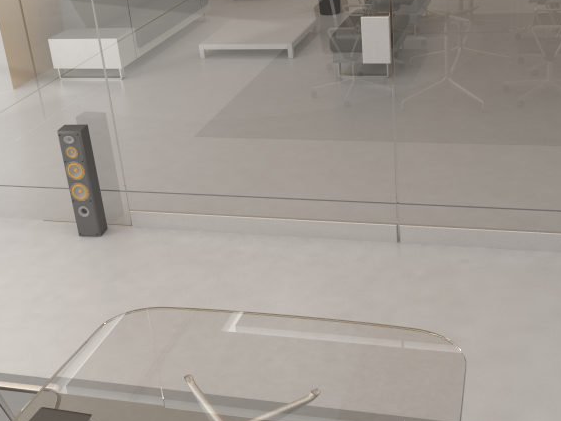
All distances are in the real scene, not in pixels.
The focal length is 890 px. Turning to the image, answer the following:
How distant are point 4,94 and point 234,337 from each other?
10.2 feet

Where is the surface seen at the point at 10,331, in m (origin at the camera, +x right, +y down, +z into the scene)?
(-1.41, 0.63, 4.65)

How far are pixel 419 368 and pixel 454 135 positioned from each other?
2196 mm

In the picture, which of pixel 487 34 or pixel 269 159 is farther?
pixel 269 159

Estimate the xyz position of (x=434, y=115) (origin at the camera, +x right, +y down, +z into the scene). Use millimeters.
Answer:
(827, -510, 4750)

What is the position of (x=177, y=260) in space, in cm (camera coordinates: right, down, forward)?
(-60, 29, 519)

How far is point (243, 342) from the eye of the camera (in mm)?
3050

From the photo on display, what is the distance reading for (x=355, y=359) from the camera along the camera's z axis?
290 centimetres

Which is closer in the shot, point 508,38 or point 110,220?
point 508,38

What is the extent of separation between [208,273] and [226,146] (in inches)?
29.9

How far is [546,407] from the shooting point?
12.2 ft

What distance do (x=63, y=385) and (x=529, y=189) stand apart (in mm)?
2854

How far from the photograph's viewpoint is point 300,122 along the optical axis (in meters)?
5.00

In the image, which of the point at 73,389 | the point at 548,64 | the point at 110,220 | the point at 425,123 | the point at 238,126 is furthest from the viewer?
the point at 110,220

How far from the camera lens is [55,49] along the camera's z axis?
17.3 feet

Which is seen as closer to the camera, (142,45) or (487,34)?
(487,34)

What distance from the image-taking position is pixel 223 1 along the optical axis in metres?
4.82

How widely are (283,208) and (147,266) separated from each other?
2.84 feet

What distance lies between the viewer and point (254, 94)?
5006mm

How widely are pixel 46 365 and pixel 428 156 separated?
2279mm

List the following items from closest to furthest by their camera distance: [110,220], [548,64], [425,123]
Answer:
[548,64], [425,123], [110,220]

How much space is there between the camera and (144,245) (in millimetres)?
5406

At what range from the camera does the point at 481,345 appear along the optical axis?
4.15 meters
